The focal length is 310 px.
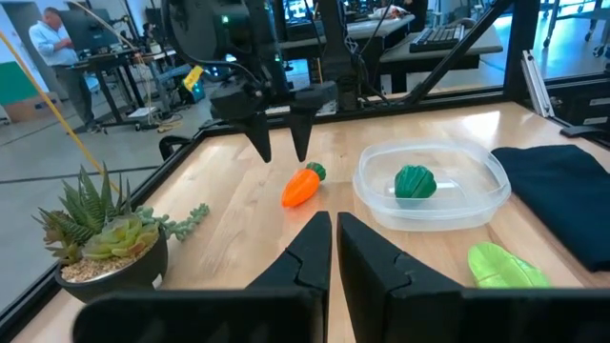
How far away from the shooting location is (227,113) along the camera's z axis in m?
0.353

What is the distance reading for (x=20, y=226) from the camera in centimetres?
239.8

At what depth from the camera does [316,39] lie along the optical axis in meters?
1.152

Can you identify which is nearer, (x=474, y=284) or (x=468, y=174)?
(x=474, y=284)

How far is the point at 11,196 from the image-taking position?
292.7 cm

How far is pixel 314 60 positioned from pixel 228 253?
1002 mm

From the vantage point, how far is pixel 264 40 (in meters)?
0.355

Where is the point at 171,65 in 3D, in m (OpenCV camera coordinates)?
(-2.043, -1.635, 4.591)

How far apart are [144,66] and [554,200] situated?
4.830 metres

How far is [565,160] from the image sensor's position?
1.332 ft

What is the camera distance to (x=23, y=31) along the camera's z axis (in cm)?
396.9

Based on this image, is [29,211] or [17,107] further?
[17,107]

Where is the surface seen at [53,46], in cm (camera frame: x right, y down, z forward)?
(-299.1, -151.3, 359.9)

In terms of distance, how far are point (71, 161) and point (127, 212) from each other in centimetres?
408.8

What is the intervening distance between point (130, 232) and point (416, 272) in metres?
0.313

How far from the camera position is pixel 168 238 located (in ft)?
1.285

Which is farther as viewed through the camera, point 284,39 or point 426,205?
point 284,39

